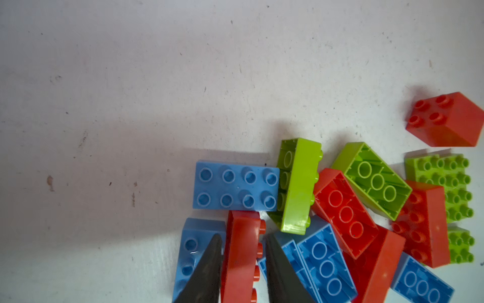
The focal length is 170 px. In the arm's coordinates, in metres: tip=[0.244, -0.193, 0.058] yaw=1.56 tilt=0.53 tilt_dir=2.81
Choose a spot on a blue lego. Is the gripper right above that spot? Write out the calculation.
Blue lego: pixel (199, 231)
Going straight down, the gripper lands at: (238, 236)
Gap right in the image ≈ -0.025 m
Gap up in the image ≈ -0.002 m
Image right, in the arm's axes = (cos(yaw), sin(yaw)) = (cos(1.56), sin(1.56)) = (0.011, 1.000)
Image up, in the arm's axes = (-sin(yaw), cos(yaw)) = (-1.000, 0.011)
Move = gap right * image right + gap up * image up = -0.025 * (0.011, 1.000) + (-0.002) * (-1.000, 0.011) = (0.002, -0.025) m
Target = tip + move = (0.244, -0.193) + (0.002, -0.025) = (0.246, -0.218) m
Length of the move = sqrt(0.002^2 + (-0.025)^2) = 0.025 m
Lined up (within 0.02 m)? 0.025 >= 0.02, so no
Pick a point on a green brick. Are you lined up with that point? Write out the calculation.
Green brick: pixel (434, 169)
Going straight down, the gripper lands at: (238, 236)
Gap right in the image ≈ 0.203 m
Gap up in the image ≈ 0.033 m
Image right, in the arm's axes = (cos(yaw), sin(yaw)) = (cos(1.56), sin(1.56)) = (0.011, 1.000)
Image up, in the arm's axes = (-sin(yaw), cos(yaw)) = (-1.000, 0.011)
Move = gap right * image right + gap up * image up = 0.203 * (0.011, 1.000) + 0.033 * (-1.000, 0.011) = (-0.031, 0.203) m
Target = tip + move = (0.244, -0.193) + (-0.031, 0.203) = (0.213, 0.010) m
Length of the move = sqrt((-0.031)^2 + 0.203^2) = 0.205 m
Lined up (within 0.02 m)? 0.205 >= 0.02, so no
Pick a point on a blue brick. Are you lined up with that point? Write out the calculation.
Blue brick: pixel (231, 186)
Going straight down, the gripper lands at: (238, 236)
Gap right in the image ≈ -0.002 m
Gap up in the image ≈ 0.026 m
Image right, in the arm's axes = (cos(yaw), sin(yaw)) = (cos(1.56), sin(1.56)) = (0.011, 1.000)
Image up, in the arm's axes = (-sin(yaw), cos(yaw)) = (-1.000, 0.011)
Move = gap right * image right + gap up * image up = -0.002 * (0.011, 1.000) + 0.026 * (-1.000, 0.011) = (-0.026, -0.002) m
Target = tip + move = (0.244, -0.193) + (-0.026, -0.002) = (0.218, -0.195) m
Length of the move = sqrt((-0.026)^2 + (-0.002)^2) = 0.026 m
Lined up (within 0.02 m)? 0.026 >= 0.02, so no
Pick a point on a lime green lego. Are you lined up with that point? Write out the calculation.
Lime green lego: pixel (384, 191)
Going straight down, the gripper lands at: (238, 236)
Gap right in the image ≈ 0.129 m
Gap up in the image ≈ 0.018 m
Image right, in the arm's axes = (cos(yaw), sin(yaw)) = (cos(1.56), sin(1.56)) = (0.011, 1.000)
Image up, in the arm's axes = (-sin(yaw), cos(yaw)) = (-1.000, 0.011)
Move = gap right * image right + gap up * image up = 0.129 * (0.011, 1.000) + 0.018 * (-1.000, 0.011) = (-0.017, 0.129) m
Target = tip + move = (0.244, -0.193) + (-0.017, 0.129) = (0.227, -0.064) m
Length of the move = sqrt((-0.017)^2 + 0.129^2) = 0.130 m
Lined up (within 0.02 m)? 0.130 >= 0.02, so no
